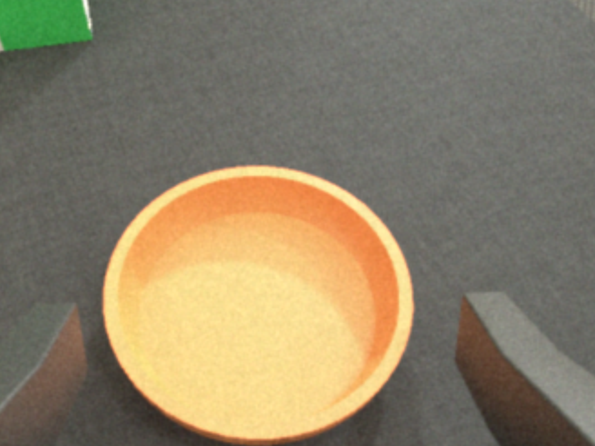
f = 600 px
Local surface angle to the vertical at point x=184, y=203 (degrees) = 8
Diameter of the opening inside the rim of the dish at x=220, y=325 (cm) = 7.1
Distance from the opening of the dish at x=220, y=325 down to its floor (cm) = 1.3
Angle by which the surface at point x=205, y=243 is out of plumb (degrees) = 90
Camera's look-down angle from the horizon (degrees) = 54
